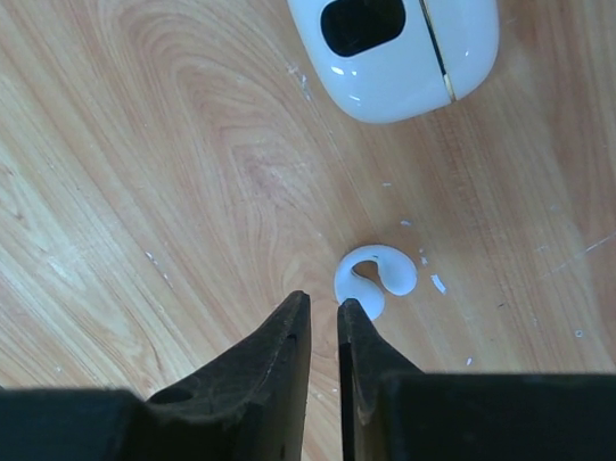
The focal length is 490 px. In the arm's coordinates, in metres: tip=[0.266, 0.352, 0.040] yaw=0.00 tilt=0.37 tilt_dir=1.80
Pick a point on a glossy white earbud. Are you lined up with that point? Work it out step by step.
Glossy white earbud: at (395, 265)
Going straight down, the gripper lands at: (331, 261)
Offset right in the picture ≈ 0.022 m
Offset up in the picture ≈ 0.002 m
Picture right, in the arm's axes = (cos(yaw), sin(yaw)) = (cos(0.00), sin(0.00)) = (1.000, 0.000)
Picture up, in the arm's axes = (-sin(yaw), cos(yaw)) = (0.000, 1.000)
Move = offset right * picture right + offset up * picture up = 0.022 * (1.000, 0.000) + 0.002 * (0.000, 1.000) = (0.022, 0.002) m
Target = tip + move = (0.266, 0.352) + (0.022, 0.002) = (0.288, 0.354) m
Distance to move = sqrt(0.022^2 + 0.002^2) = 0.022 m
Lined up (within 0.02 m)? 0.022 >= 0.02, so no
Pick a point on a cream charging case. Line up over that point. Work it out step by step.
Cream charging case: at (399, 29)
Going straight down, the gripper lands at: (331, 261)
Offset right in the picture ≈ 0.021 m
Offset up in the picture ≈ 0.077 m
Picture right, in the arm's axes = (cos(yaw), sin(yaw)) = (cos(0.00), sin(0.00)) = (1.000, 0.000)
Picture up, in the arm's axes = (-sin(yaw), cos(yaw)) = (0.000, 1.000)
Move = offset right * picture right + offset up * picture up = 0.021 * (1.000, 0.000) + 0.077 * (0.000, 1.000) = (0.021, 0.077) m
Target = tip + move = (0.266, 0.352) + (0.021, 0.077) = (0.287, 0.429) m
Distance to move = sqrt(0.021^2 + 0.077^2) = 0.080 m
Lined up before moving (within 0.02 m)? 0.080 >= 0.02, so no
